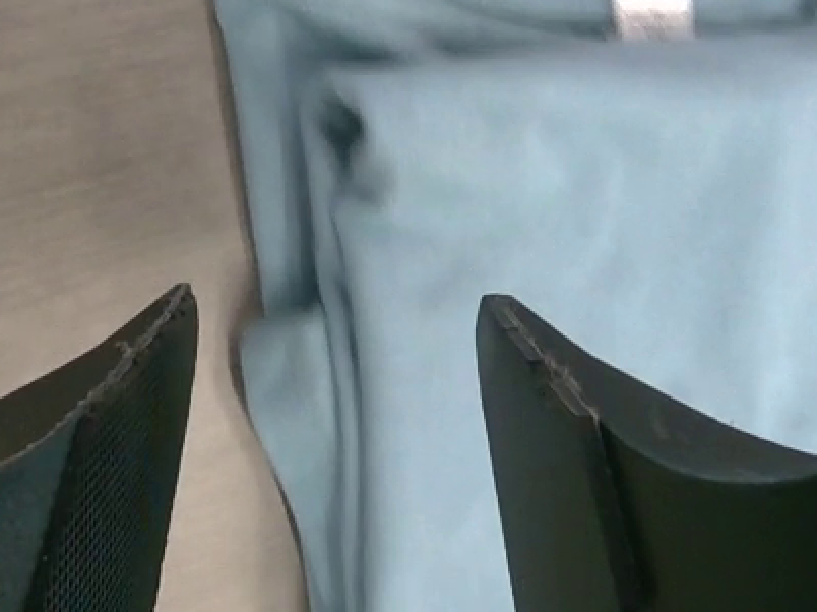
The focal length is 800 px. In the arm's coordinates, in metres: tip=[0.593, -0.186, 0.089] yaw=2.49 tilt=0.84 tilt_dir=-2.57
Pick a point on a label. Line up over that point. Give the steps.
Label: pixel (647, 13)
Going straight down, the gripper lands at: (257, 256)
Error right in the picture ≈ 0.121 m
Error up in the picture ≈ 0.069 m
Picture right, in the arm's axes = (cos(yaw), sin(yaw)) = (cos(2.49), sin(2.49)) = (-0.795, 0.606)
Picture up, in the arm's axes = (-sin(yaw), cos(yaw)) = (-0.606, -0.795)
Move = error right · picture right + error up · picture up = 0.121 · (-0.795, 0.606) + 0.069 · (-0.606, -0.795) = (-0.138, 0.018) m
Target = tip + move = (0.593, -0.186) + (-0.138, 0.018) = (0.455, -0.168) m
Length of the move = √((-0.138)² + 0.018²) = 0.139 m
Lined up already (within 0.02 m)? 0.139 ≥ 0.02, so no
